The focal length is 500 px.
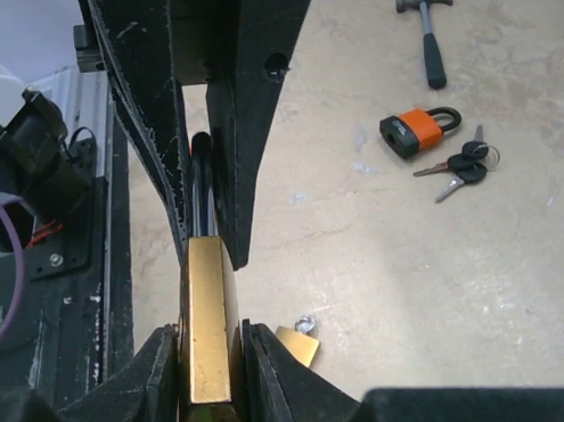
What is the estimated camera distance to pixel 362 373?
1.248ft

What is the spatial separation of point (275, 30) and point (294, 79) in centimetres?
48.0

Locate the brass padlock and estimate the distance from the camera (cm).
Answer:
(209, 331), 10.7 cm

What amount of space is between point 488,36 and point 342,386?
0.42 m

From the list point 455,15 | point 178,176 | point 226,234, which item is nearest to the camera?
point 178,176

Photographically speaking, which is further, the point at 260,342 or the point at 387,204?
the point at 387,204

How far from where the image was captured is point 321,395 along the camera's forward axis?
0.08 meters

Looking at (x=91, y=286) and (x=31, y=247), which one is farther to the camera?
(x=31, y=247)

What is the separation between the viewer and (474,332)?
1.258 ft

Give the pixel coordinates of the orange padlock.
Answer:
(411, 135)

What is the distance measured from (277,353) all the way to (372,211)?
0.37 m

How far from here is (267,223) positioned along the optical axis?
485 mm

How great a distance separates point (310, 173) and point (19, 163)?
0.29m

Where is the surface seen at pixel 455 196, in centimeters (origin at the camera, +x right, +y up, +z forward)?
(15.2, 1.3, 46.0)

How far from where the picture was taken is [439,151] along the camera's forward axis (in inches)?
19.43

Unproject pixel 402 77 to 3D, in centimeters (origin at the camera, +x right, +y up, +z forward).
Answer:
(13.1, 14.7, 56.7)

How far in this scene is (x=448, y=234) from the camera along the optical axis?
17.23 inches

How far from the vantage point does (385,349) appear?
1.275 feet

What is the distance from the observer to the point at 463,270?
1.365 ft
